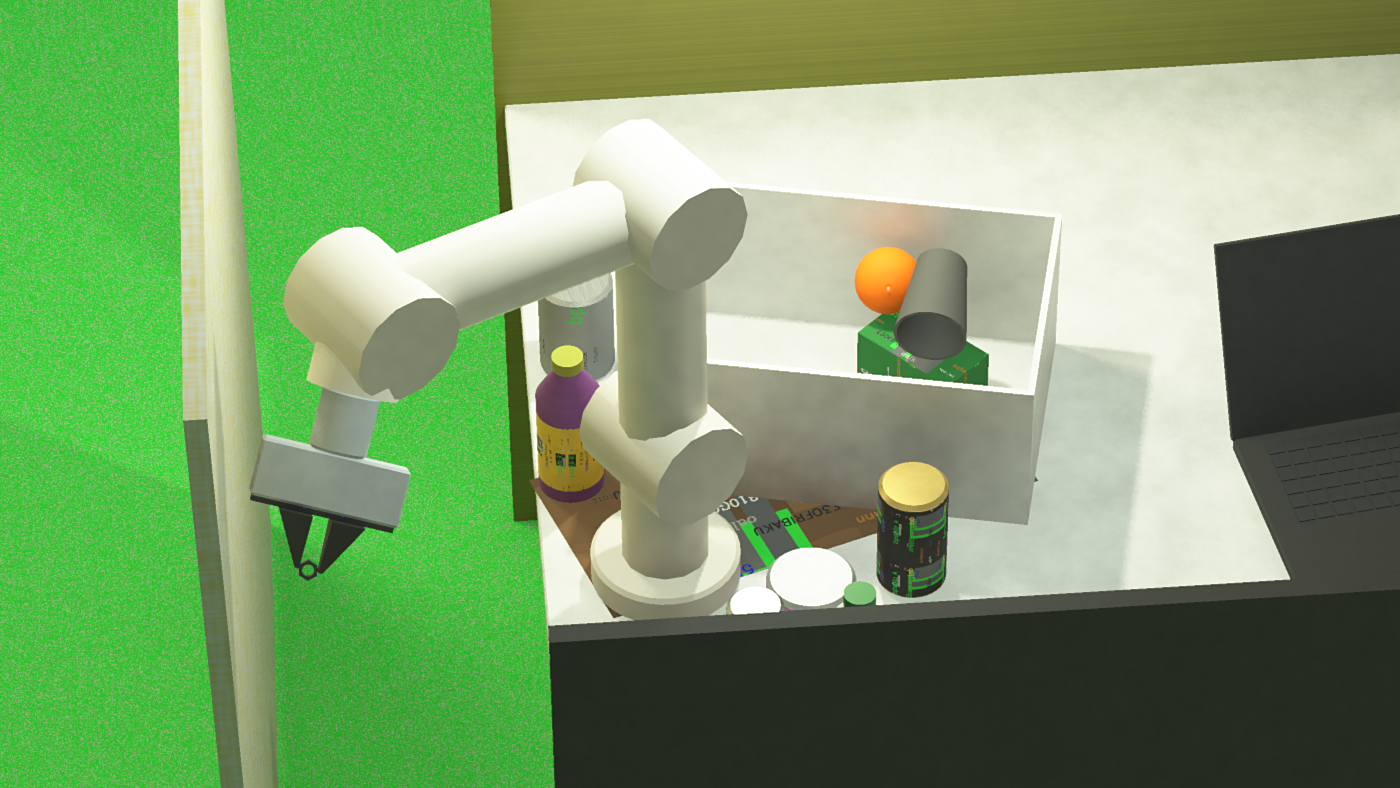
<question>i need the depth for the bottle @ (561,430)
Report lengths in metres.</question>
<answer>4.99</answer>
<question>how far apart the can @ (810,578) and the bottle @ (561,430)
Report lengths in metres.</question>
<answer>0.28</answer>
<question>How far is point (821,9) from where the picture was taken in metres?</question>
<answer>5.44</answer>
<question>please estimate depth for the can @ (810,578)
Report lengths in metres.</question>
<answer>4.93</answer>
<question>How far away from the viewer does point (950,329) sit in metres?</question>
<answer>5.08</answer>
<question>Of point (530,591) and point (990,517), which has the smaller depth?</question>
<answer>point (990,517)</answer>
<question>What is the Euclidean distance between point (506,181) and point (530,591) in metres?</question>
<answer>0.52</answer>
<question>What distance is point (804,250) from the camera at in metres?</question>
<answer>5.18</answer>
